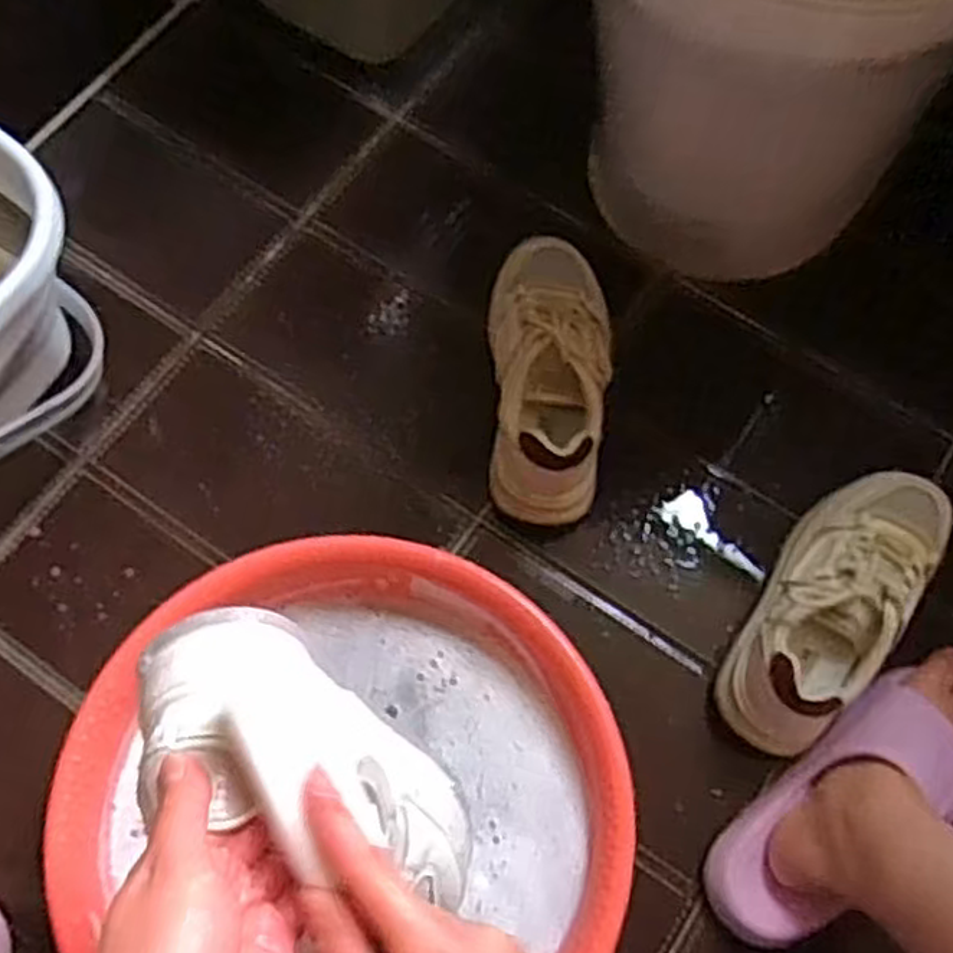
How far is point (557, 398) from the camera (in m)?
0.751
